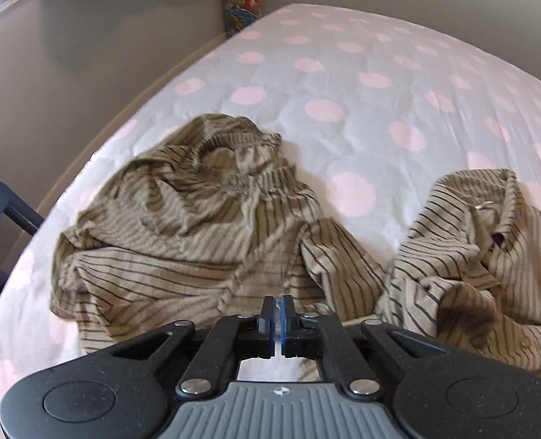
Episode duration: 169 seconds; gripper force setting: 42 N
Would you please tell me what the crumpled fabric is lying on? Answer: It is lying on a pale sheet with pink polka dots.
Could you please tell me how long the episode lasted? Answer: 169 seconds
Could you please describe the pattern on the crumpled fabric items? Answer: They have narrow stripes in brownish and dark tones.
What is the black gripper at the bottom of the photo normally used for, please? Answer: Gripping and picking up objects
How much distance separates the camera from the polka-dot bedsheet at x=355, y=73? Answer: 52.4cm
